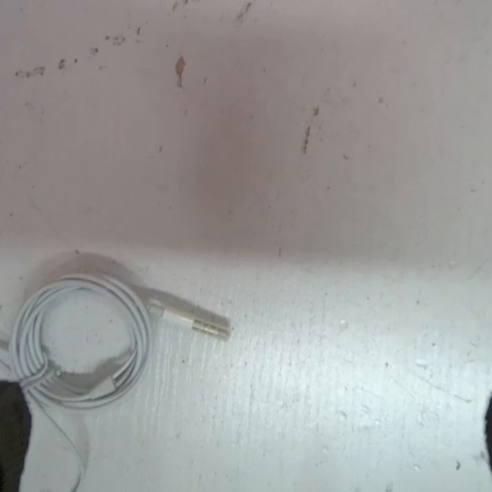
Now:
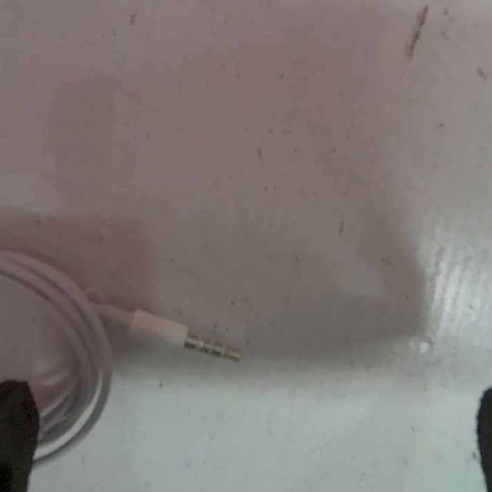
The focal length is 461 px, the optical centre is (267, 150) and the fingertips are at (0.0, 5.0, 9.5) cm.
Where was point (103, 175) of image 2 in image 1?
[147, 231]
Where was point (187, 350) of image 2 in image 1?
[196, 334]
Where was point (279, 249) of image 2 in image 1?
[245, 266]
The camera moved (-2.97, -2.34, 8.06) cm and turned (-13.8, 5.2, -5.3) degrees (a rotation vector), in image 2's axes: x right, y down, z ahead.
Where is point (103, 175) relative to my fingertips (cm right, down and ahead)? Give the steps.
Match in image 1: (147, 231)
Lens distortion: small, but non-square pixels can throw off triangulation
Estimated depth ≈ 9.6 cm
Right of the camera = (x − centre x) × depth / focal length = (103 − 267) × 9.6 / 461 = -3.4 cm
Down from the camera = (y − centre y) × depth / focal length = (175 − 150) × 9.6 / 461 = 0.5 cm
From the fingertips = (right, down, depth) − fingertips = (-3.4, 0.5, 9.6) − (0.0, 5.0, 9.5) = (-3.4, -4.5, 0.1) cm
Would closing now pinch that exact spot? no
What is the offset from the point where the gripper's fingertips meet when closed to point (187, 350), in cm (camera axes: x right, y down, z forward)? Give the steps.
Match in image 1: (196, 334)
Lens distortion: small
Corrected for the turn = (196, 334) rotated by (13.8, -5.2, 5.3) degrees = (147, 208)
Disparity in y = 208 − 350 = -142 px
Pixels from centre = 208 − 150 = 58 px
Depth = (focal length × move down − pixels from centre × move ahead) / disparity = (461 × (-2.34) − 58 × 8.06) / (-142) = (-1078.74 − 467.48) / (-142) = -1546.22 / (-142) = 10.9 cm
Right of the camera ≈ -1.9 cm
Down from the camera ≈ 4.4 cm
From the fingertips = (right, down, depth) − fingertips = (-1.9, 4.4, 10.9) − (0.0, 5.0, 9.5) = (-1.9, -0.6, 1.4) cm
Would closing now pinch that exact spot? no
